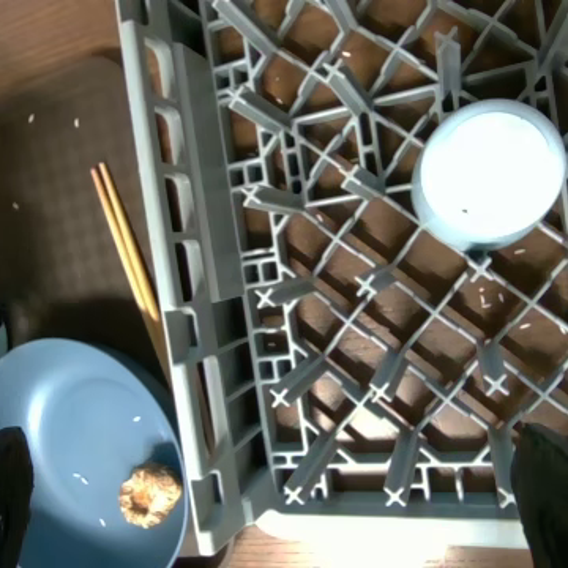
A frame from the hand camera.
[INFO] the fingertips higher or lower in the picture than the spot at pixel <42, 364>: Lower
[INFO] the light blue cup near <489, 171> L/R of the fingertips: Right
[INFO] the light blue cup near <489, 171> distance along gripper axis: 13.9 centimeters
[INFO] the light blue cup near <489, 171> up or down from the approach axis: Up
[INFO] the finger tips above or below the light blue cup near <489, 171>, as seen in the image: Below
